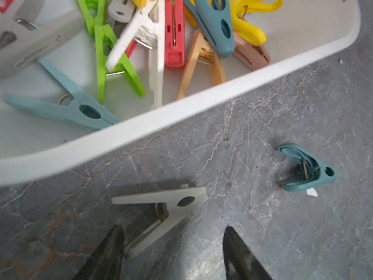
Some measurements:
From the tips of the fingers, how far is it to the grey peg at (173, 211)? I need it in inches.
0.5 in
